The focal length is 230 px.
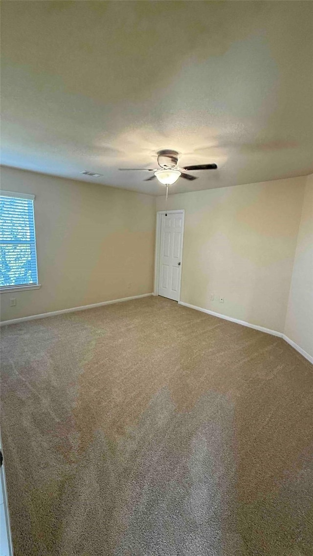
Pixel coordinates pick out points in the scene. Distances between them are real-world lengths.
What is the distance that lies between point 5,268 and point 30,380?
206cm

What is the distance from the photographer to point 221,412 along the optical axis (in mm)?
2098

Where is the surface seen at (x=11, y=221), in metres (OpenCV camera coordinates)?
(-2.32, -0.91, 3.63)

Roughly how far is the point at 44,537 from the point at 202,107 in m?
2.82

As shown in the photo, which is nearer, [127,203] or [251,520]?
[251,520]

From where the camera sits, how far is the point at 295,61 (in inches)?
48.1

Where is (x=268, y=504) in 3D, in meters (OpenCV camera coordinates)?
(0.69, 1.39, 1.39)

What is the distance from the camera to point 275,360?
9.89 feet

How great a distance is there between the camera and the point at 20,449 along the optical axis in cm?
168

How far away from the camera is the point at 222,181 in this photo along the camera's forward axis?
151 inches

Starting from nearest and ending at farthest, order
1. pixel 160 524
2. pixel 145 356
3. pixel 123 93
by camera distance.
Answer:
pixel 160 524, pixel 123 93, pixel 145 356

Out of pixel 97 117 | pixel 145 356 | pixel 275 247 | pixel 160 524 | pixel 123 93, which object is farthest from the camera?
pixel 275 247

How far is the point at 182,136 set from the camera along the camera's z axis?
2162 millimetres

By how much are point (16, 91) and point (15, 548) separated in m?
2.70

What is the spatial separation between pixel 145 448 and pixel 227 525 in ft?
2.15

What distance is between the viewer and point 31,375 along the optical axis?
252 cm

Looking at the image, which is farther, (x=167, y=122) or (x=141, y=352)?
(x=141, y=352)

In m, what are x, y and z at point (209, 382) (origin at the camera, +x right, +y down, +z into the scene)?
(0.58, 1.16, 2.52)

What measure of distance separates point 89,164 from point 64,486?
3376mm

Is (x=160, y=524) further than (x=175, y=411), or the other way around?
(x=175, y=411)

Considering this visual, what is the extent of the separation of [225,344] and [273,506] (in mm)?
2085

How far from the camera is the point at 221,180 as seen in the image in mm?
3691

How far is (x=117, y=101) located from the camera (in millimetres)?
1628
